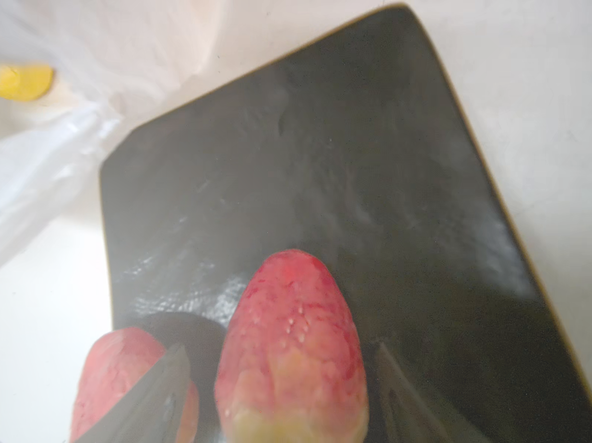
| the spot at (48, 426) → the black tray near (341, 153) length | 25.4 centimetres |
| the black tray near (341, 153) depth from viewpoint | 12.5 centimetres |
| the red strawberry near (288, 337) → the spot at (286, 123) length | 9.9 centimetres |
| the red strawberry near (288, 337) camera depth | 8.6 centimetres |
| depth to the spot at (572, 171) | 11.4 centimetres |
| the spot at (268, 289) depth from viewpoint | 10.0 centimetres |
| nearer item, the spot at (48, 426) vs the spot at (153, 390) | The spot at (153, 390) |
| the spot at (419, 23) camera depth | 11.7 centimetres |
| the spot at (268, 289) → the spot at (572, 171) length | 13.9 centimetres |
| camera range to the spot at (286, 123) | 13.4 centimetres |
